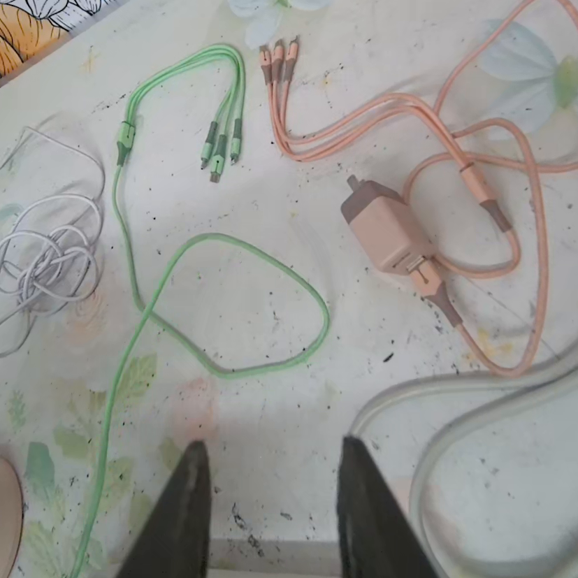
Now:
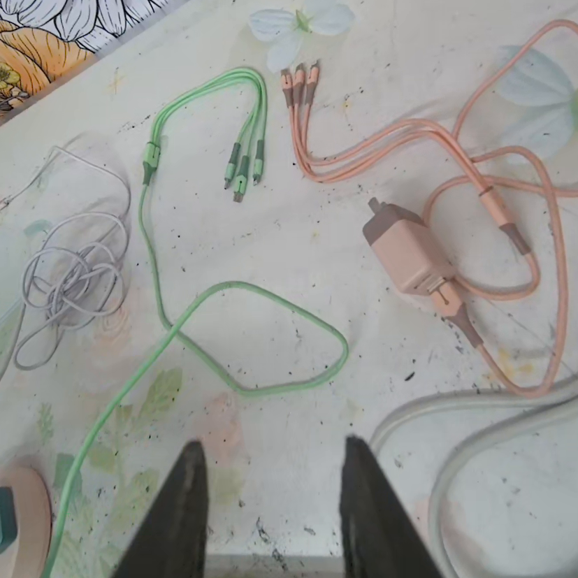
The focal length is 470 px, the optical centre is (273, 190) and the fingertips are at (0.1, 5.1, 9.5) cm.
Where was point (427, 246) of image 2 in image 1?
[406, 225]
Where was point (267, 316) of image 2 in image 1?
[244, 298]
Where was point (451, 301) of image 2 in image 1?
[431, 280]
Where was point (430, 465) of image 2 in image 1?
[410, 448]
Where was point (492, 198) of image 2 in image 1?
[473, 174]
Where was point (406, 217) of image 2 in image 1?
[385, 194]
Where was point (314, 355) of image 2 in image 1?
[291, 337]
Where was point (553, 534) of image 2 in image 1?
[530, 513]
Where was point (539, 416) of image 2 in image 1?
[522, 399]
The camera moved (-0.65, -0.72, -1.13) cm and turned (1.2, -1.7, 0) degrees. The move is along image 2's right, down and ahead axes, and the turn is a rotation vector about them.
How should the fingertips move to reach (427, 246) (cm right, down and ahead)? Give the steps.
Same point in image 1: (406, 225)
Lens distortion: small, but non-square pixels can throw off triangulation
Depth by eye ≈ 27.4 cm
Right of the camera ≈ 9.0 cm
Down from the camera ≈ 3.1 cm
Offset = (right, down, depth) − fingertips = (9.0, 3.1, 27.4) − (0.1, 5.1, 9.5) = (8.9, -2.0, 17.9) cm
Is that point where the fingertips would close? no
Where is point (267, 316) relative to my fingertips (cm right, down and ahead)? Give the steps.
Same point in image 1: (244, 298)
Lens distortion: small
Without the rotation = (244, 298) rotated by (-1.2, 1.7, 0) degrees = (258, 308)
Parallax in x = 258 − 267 = -9 px, too small to triangulate
Depth by eye ≈ 35.4 cm
Right of the camera ≈ -0.5 cm
Down from the camera ≈ 8.9 cm
Offset = (right, down, depth) − fingertips = (-0.5, 8.9, 35.4) − (0.1, 5.1, 9.5) = (-0.6, 3.8, 25.9) cm
Is that point where the fingertips would close? no
